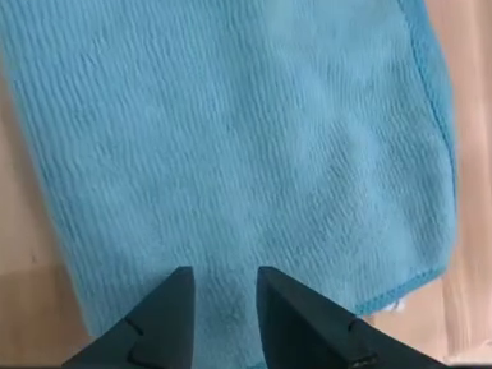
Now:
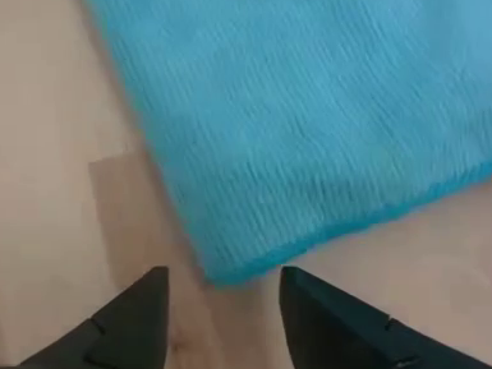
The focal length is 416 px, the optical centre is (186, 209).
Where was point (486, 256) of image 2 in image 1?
hidden
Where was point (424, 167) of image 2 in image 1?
hidden
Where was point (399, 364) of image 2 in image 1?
on the gripper
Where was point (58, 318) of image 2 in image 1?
out of view
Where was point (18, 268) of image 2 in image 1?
out of view
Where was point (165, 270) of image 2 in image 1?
on the gripper
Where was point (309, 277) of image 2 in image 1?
on the gripper
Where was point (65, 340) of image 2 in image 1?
on the gripper
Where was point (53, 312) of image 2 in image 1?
out of view
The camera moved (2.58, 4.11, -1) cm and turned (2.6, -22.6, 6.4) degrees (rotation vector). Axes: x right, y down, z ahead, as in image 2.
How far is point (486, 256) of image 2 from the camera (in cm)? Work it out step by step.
In image 1: hidden, so can't triangulate
Depth by eye ≈ 12.6 cm
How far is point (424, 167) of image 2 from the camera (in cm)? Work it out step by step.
In image 1: hidden, so can't triangulate
Depth by eye ≈ 11.0 cm
